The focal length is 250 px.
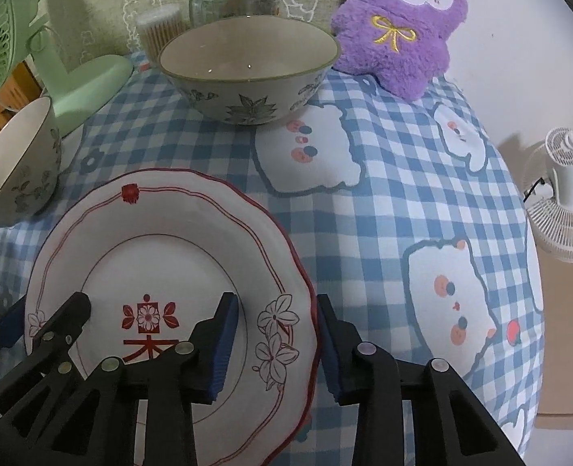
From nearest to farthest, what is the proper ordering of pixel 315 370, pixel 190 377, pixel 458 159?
pixel 190 377
pixel 315 370
pixel 458 159

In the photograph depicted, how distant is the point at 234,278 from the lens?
0.414ft

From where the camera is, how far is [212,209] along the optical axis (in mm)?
125

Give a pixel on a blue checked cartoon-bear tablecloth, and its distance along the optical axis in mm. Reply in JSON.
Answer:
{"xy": [378, 211], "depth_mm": 162}

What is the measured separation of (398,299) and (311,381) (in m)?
0.080

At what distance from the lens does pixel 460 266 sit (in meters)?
0.151

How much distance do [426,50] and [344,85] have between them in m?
0.099

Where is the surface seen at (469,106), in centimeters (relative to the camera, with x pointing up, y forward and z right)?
(17.5, 24.1, 25.3)

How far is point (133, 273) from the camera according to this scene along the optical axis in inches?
5.01

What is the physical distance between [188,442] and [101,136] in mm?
254

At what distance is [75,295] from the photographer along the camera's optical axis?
105mm

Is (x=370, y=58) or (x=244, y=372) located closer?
(x=244, y=372)

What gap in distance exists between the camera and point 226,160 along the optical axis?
0.171 metres

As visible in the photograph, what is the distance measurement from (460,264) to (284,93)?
167mm

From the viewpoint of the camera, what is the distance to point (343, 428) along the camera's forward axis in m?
0.107

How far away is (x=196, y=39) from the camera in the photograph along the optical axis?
0.477ft

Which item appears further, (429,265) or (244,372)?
(429,265)

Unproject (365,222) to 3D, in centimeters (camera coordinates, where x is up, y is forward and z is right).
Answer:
(0.7, 15.8, 5.2)
